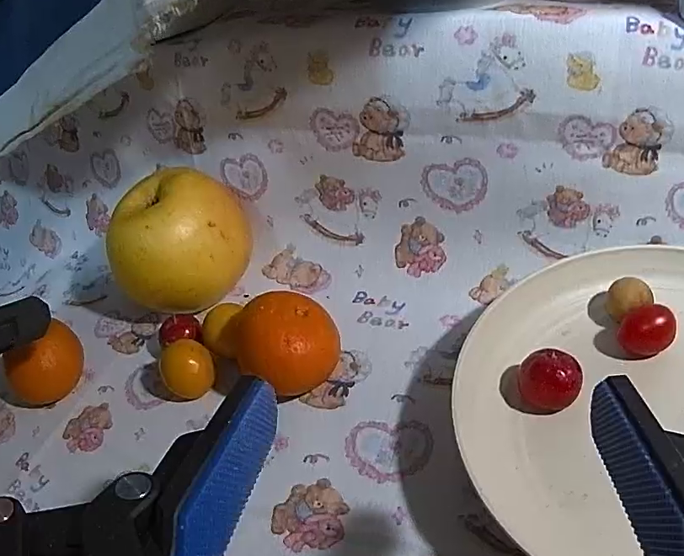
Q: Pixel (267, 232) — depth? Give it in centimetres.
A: 33.1 cm.
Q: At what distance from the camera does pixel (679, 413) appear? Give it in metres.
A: 0.176 m.
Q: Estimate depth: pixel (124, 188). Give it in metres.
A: 0.364 m.
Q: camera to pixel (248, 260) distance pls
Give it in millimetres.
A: 308 mm.
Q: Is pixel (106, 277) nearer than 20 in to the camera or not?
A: Yes.
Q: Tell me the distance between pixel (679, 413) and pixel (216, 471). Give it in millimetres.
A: 185 mm.
